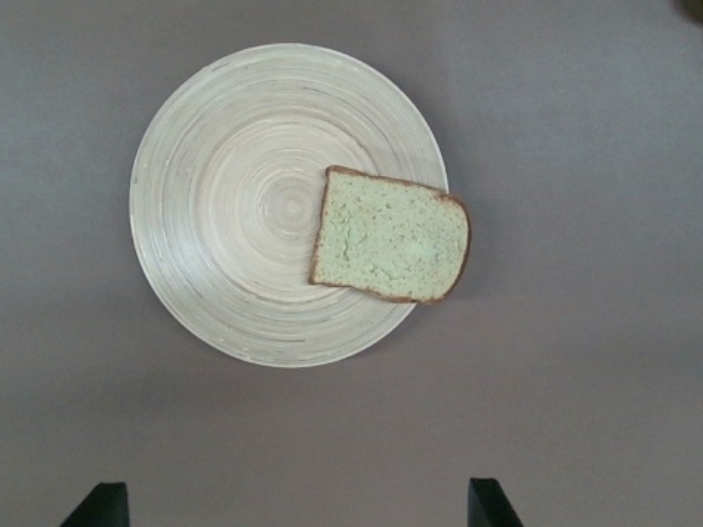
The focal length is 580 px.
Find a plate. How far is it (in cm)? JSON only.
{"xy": [236, 153], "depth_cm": 55.5}
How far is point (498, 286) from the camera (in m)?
0.576
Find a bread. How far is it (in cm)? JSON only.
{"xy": [394, 237], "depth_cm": 52.7}
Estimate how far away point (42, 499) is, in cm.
62.8
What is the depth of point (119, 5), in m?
0.550
